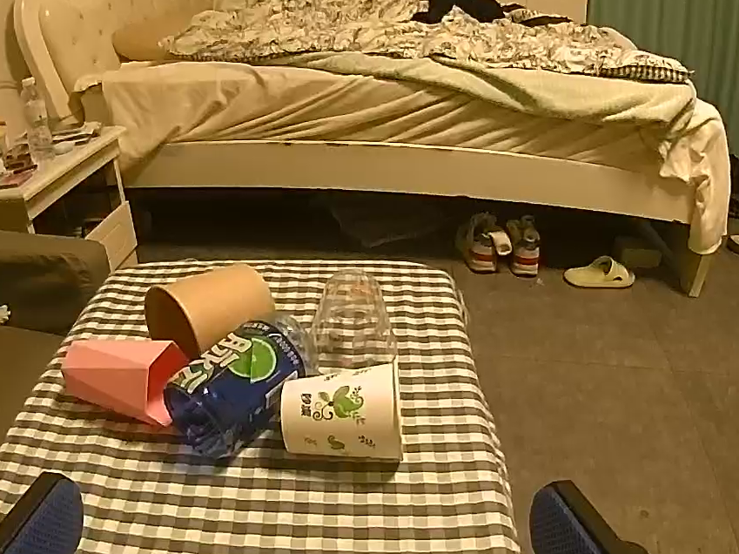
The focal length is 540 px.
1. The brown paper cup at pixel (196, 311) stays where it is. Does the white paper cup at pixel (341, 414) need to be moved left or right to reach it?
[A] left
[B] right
A
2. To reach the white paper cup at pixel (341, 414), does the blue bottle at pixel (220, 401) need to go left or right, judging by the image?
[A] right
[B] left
A
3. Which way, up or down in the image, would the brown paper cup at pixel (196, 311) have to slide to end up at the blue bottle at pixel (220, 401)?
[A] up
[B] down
B
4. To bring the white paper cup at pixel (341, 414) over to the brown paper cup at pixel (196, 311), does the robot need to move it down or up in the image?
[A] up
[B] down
A
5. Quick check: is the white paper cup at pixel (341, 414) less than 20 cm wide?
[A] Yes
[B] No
A
